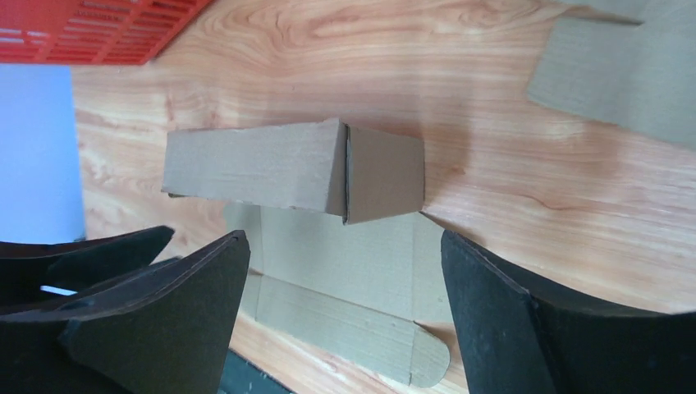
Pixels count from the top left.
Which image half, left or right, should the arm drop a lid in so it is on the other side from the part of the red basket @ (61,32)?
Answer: right
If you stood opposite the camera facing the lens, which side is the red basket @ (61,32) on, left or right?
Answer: right
